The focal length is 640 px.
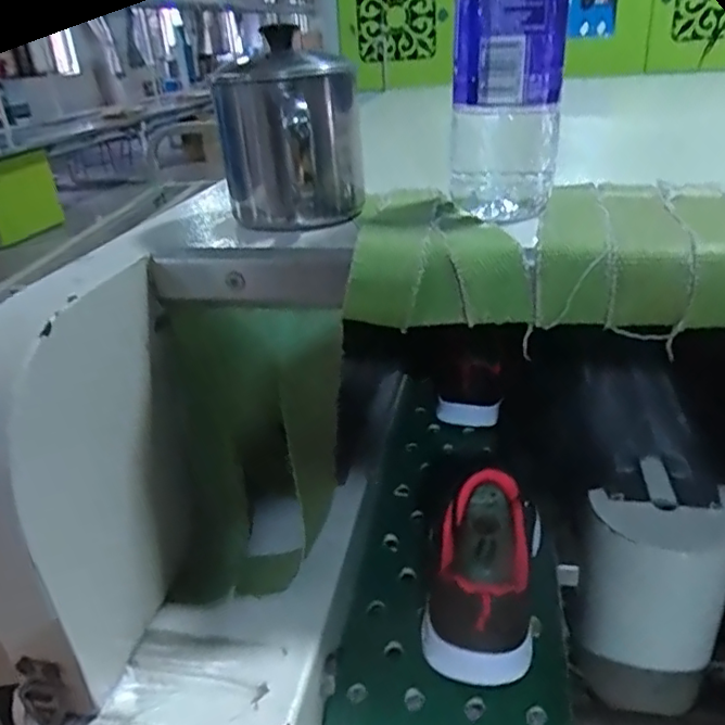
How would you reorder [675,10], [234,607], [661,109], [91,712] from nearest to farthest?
1. [91,712]
2. [234,607]
3. [675,10]
4. [661,109]

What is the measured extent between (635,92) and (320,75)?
1552mm

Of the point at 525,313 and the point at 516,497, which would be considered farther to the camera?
the point at 516,497

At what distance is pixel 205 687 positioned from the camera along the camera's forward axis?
0.342 metres

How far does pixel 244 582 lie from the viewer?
16.06 inches

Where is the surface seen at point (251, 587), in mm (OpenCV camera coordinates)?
(-70, 142, 404)

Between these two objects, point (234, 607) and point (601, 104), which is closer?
point (234, 607)

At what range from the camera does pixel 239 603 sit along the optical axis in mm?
393

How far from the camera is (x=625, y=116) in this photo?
5.517 ft

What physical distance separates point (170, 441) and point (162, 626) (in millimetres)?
117

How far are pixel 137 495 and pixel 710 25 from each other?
167.1 centimetres

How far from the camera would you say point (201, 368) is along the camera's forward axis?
38.9 cm

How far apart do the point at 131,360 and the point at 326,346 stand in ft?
0.376

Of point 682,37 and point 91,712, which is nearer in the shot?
point 91,712

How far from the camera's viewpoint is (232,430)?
43.2 cm

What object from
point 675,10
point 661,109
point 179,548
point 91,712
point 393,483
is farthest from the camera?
point 661,109

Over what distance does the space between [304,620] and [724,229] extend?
0.334m

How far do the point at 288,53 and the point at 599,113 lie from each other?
1545 millimetres

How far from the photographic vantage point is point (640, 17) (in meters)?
1.521

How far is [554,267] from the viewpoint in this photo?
320 millimetres

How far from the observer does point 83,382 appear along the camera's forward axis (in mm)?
373

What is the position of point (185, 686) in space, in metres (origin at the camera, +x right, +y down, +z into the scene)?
(-0.095, 0.174, 0.344)

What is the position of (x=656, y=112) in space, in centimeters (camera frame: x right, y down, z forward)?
(76.4, -65.1, 166.8)
